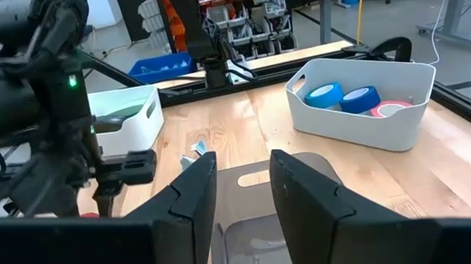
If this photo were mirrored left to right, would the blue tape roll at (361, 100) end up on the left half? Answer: yes
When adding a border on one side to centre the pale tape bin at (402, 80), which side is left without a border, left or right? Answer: left
